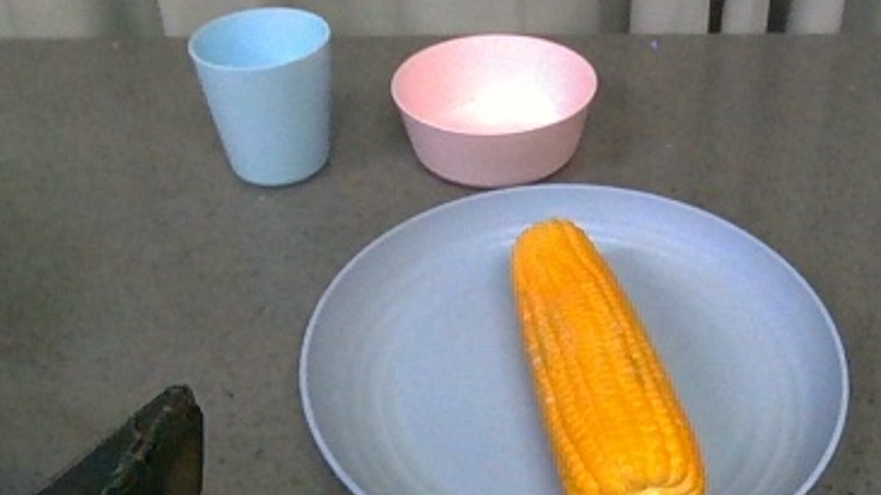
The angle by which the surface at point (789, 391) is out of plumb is 58 deg.
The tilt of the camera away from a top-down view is 53 deg.
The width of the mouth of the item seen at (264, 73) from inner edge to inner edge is 6.7cm.
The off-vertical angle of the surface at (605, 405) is 72 deg.
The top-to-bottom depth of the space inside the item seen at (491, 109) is 4.2cm.
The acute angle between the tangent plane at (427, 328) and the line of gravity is 79 deg.
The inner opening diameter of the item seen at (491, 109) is 10.6cm.
